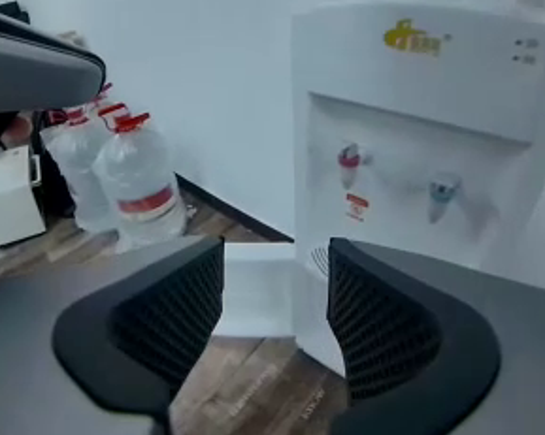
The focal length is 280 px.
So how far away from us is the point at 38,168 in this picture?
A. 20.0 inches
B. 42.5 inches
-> B
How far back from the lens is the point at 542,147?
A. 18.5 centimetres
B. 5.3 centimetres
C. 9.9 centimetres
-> A
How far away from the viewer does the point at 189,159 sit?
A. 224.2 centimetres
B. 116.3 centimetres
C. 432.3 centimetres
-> B
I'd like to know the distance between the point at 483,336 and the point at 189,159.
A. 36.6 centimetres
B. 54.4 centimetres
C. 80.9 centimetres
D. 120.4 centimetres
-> D
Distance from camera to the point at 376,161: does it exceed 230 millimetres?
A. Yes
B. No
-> A
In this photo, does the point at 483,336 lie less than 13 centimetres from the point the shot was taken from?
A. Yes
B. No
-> A
